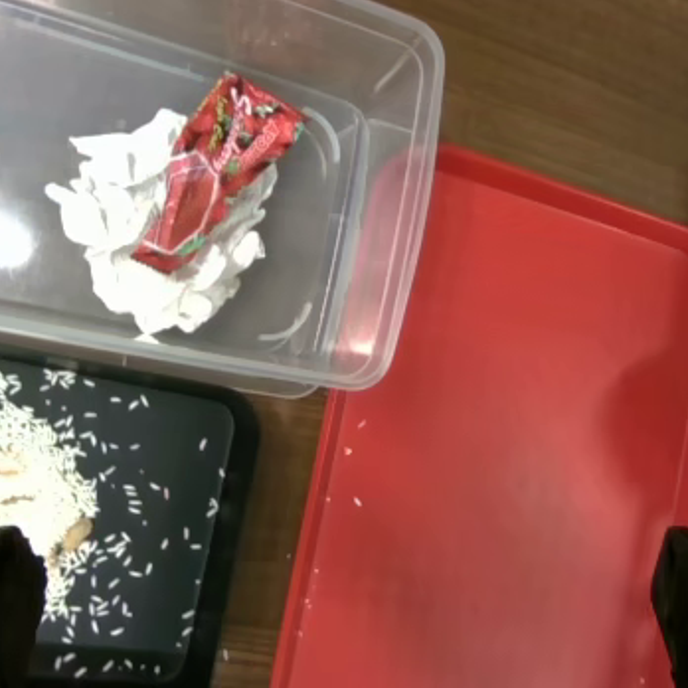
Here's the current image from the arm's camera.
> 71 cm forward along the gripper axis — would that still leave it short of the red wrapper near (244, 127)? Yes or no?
no
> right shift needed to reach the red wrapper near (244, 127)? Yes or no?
no
